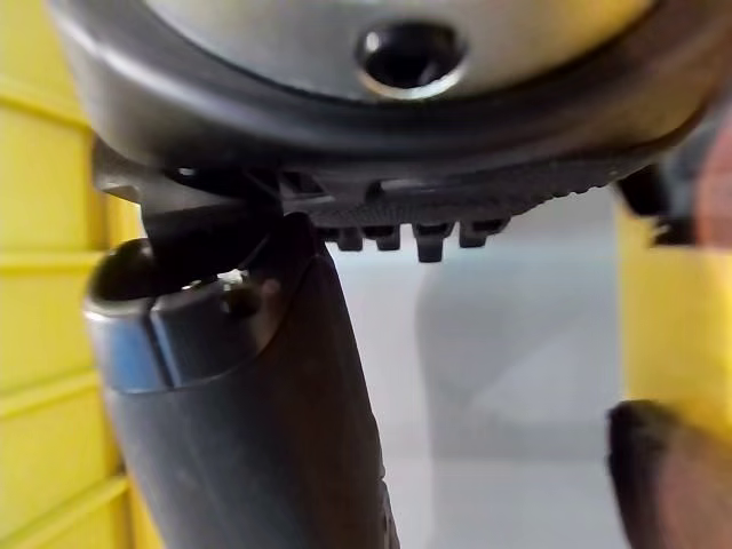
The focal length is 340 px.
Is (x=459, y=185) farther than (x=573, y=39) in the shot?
Yes

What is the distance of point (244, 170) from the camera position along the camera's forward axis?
0.228 feet

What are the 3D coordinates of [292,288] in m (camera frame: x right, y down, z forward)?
(-0.016, 0.002, 0.066)

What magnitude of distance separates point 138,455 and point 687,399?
161 mm

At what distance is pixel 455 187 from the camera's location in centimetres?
7.2

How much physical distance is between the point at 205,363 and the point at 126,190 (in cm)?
4.1

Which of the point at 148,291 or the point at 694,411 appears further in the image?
the point at 694,411

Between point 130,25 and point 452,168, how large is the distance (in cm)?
5.3

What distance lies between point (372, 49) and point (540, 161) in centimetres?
3.5

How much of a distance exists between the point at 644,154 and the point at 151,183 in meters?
0.096

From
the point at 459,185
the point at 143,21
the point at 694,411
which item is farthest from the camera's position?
the point at 694,411

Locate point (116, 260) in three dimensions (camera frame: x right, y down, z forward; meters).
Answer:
(-0.050, -0.004, 0.067)

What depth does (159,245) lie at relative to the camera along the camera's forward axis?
0.222 ft

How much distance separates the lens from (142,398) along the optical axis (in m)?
0.057

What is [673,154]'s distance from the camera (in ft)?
0.400

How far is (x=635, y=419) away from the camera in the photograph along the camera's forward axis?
131 mm

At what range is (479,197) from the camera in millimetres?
76

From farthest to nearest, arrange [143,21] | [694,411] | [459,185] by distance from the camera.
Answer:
[694,411], [459,185], [143,21]

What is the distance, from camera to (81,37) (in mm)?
48

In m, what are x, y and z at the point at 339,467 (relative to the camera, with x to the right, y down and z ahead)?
(-0.006, 0.035, 0.064)

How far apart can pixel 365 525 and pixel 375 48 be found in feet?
0.292

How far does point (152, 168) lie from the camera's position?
6.8cm

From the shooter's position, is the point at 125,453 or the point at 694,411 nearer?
the point at 125,453
